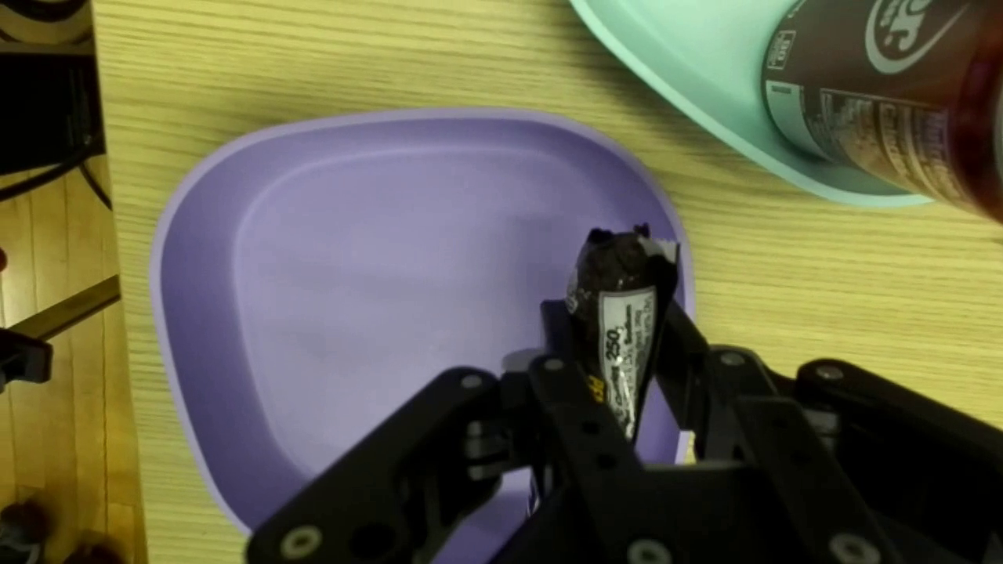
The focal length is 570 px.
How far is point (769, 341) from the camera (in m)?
0.228
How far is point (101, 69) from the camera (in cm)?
19.5
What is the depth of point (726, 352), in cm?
13.3
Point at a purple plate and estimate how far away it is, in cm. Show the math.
Pixel: (371, 236)
Opposite edges: (167, 372), (623, 149)
Size in pixels = sqrt((623 - 167)**2 + (372 - 149)**2) = 508 px
Actual size ~ 17.2 cm
Distance = focal length * actual size / size in pixels = 570 * 17.2 / 508 = 19.3 cm
